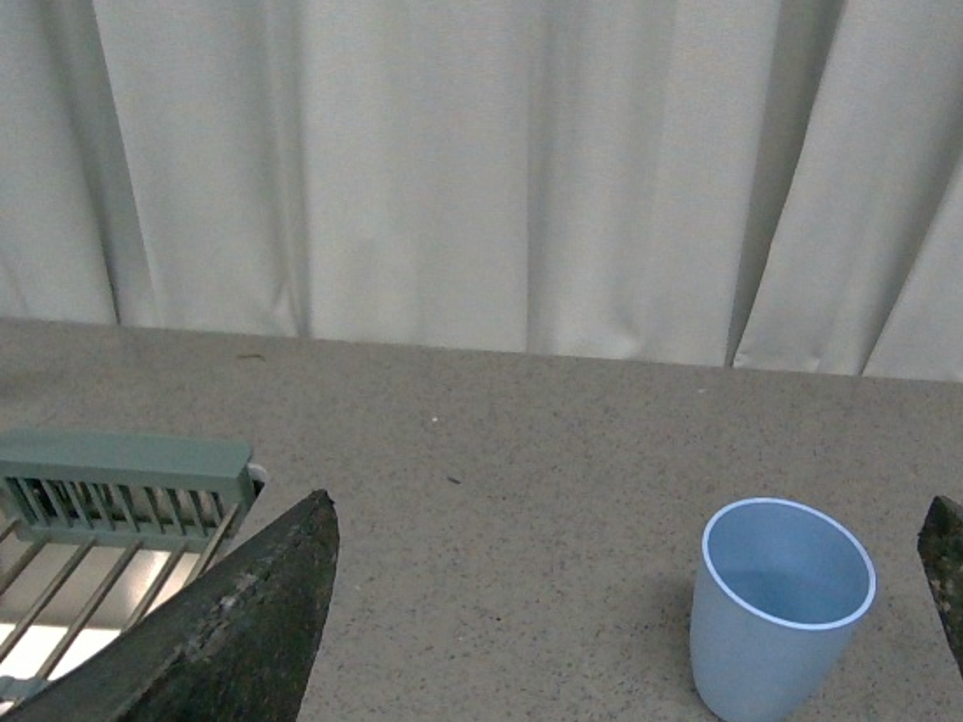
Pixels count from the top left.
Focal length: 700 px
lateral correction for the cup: Right.
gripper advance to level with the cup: 19.2 cm.
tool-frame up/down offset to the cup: 21.0 cm down.
